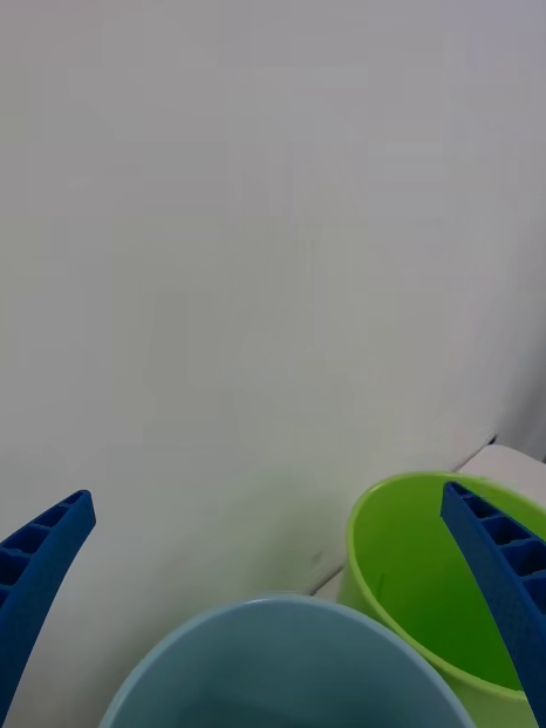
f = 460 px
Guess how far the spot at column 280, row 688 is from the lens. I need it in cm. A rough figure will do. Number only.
27

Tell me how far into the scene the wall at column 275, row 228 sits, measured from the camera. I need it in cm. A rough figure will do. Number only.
27

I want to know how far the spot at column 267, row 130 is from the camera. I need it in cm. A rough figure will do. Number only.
24

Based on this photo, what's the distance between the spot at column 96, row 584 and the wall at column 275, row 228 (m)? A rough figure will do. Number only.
0.24

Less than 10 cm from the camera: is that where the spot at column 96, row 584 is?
No.

